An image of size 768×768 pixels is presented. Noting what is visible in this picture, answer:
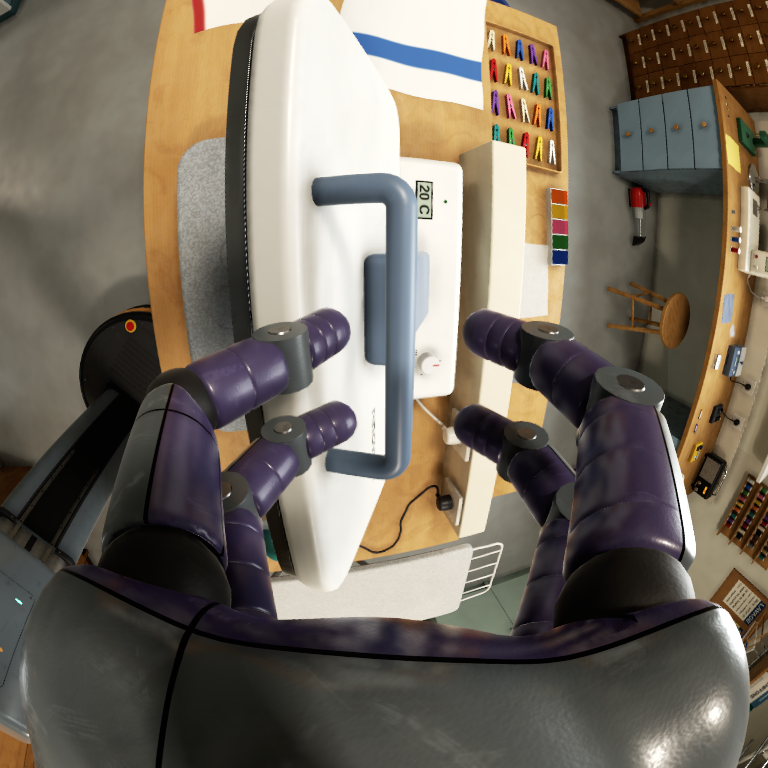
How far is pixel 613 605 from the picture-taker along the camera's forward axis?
0.033 m

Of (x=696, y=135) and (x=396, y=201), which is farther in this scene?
(x=696, y=135)

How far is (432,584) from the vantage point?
1.035 meters

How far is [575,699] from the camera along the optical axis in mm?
21

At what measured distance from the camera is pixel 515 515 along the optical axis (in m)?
2.350

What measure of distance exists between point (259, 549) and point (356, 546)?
0.282m

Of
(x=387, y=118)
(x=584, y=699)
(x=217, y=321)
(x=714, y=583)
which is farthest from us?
(x=714, y=583)

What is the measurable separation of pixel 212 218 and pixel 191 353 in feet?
0.721

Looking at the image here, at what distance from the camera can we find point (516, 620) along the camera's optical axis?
7.7 centimetres

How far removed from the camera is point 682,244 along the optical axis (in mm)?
1642

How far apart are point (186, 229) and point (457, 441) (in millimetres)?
624

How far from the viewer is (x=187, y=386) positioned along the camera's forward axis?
8.5 centimetres

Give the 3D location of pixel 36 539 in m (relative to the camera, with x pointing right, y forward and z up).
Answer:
(-0.780, 0.489, -0.349)

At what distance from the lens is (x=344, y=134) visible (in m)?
0.213

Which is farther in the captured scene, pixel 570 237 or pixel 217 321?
pixel 570 237

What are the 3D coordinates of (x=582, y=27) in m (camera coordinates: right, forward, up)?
(1.211, 1.184, 2.176)

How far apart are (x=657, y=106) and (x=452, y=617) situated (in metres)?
3.504

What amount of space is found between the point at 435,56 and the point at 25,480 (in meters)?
1.331

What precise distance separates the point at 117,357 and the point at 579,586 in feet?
4.864

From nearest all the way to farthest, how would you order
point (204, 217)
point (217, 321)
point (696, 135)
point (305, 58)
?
point (305, 58) → point (204, 217) → point (217, 321) → point (696, 135)

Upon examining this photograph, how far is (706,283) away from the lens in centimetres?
152.8

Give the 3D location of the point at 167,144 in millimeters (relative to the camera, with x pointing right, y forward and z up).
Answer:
(-380, 458, 421)

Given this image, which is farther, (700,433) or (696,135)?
(700,433)
